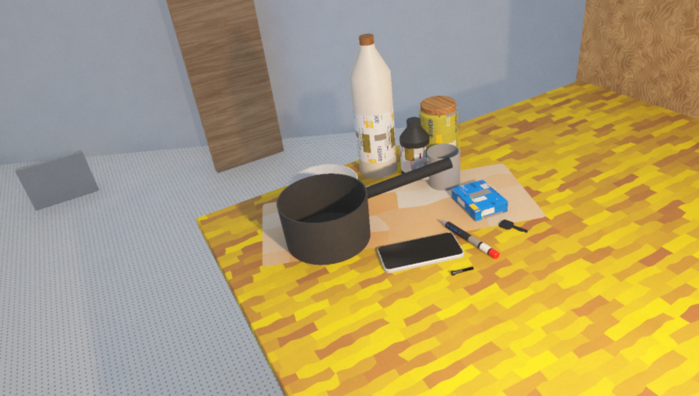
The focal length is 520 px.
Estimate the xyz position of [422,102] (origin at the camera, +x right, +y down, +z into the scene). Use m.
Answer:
(0.161, -0.210, 1.153)

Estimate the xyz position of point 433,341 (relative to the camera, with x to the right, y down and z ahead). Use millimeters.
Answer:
(125, 213, 778)

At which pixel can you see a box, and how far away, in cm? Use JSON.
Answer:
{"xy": [479, 200], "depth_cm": 102.5}

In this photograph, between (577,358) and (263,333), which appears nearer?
(577,358)

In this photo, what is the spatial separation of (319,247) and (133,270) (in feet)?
6.26

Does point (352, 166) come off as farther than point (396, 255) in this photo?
Yes

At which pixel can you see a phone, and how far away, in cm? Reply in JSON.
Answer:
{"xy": [419, 252], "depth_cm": 93.9}

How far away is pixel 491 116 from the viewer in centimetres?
138.8

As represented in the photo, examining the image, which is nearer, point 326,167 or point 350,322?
point 350,322

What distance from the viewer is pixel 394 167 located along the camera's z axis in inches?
47.01

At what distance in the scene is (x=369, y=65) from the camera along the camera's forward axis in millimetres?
1059

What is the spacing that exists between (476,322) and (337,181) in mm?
396

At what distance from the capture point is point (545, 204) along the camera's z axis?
3.393 feet

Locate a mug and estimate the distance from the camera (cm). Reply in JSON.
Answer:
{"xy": [447, 176], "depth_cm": 109.5}

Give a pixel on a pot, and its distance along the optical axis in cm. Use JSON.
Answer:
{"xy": [332, 205], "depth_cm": 107.5}

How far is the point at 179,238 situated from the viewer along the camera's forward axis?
8.941ft

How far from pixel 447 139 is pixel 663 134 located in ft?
1.69

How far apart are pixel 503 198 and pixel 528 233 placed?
9.2 cm

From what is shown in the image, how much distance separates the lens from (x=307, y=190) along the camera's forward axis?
104.9cm

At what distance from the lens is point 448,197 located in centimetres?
109.1

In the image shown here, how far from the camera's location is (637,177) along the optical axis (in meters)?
1.07
